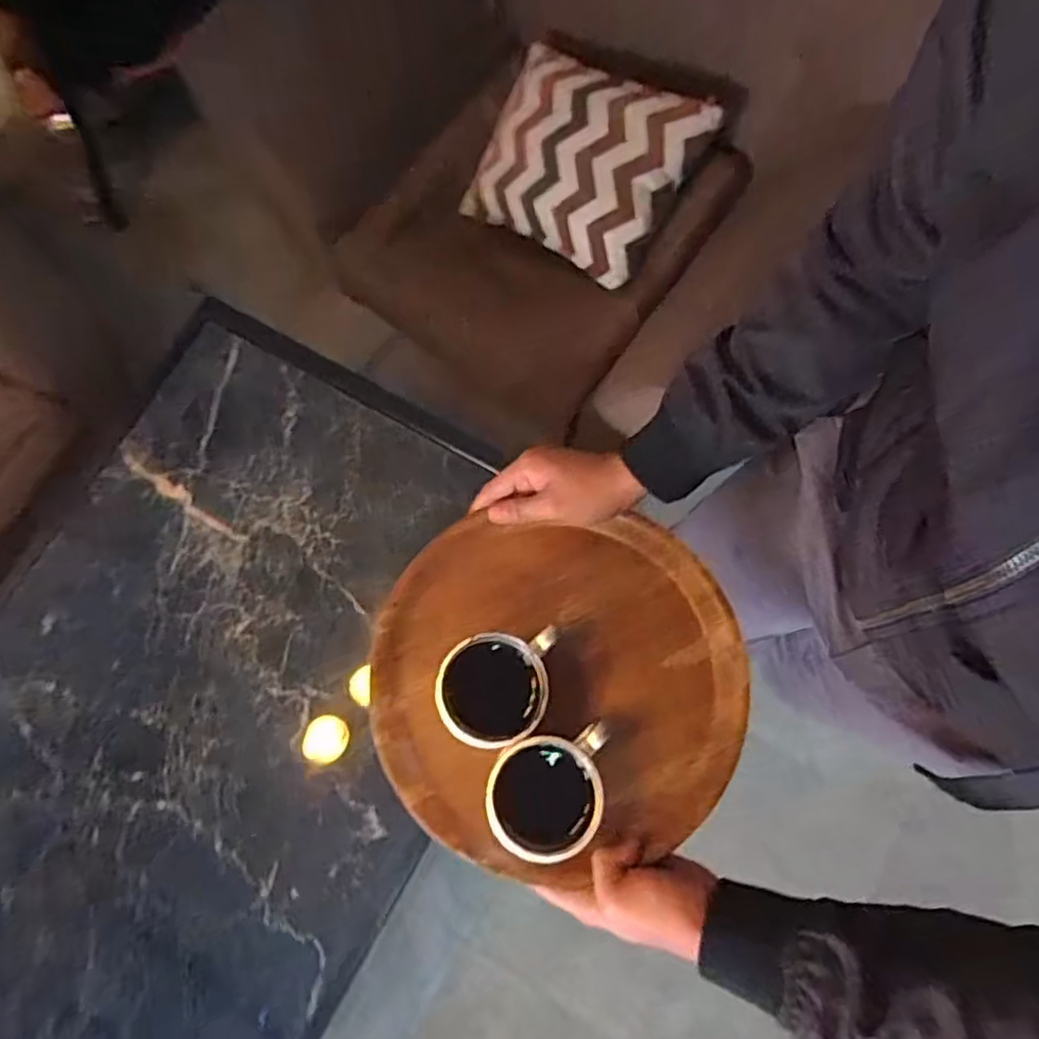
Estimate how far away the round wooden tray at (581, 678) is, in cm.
53.0
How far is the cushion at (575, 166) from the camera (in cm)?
105.7
